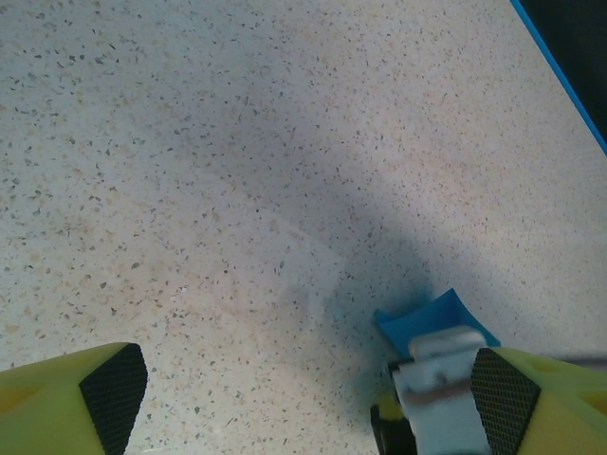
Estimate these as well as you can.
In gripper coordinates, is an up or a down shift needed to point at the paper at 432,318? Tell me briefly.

Move down.

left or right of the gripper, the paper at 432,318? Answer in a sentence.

To grasp the paper at 432,318, the jaws have to slide right.

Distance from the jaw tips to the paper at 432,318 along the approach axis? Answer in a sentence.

To be level with the paper at 432,318, the gripper must still advance 180 mm.

